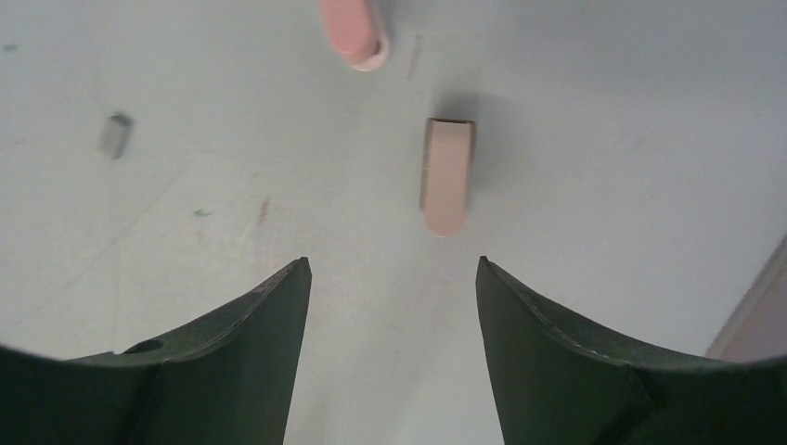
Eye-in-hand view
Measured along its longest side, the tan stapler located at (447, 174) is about 6 centimetres.
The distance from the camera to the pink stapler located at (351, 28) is 19 centimetres.
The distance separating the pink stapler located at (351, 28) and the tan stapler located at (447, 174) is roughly 9 centimetres.
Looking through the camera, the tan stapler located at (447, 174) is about 21 centimetres away.
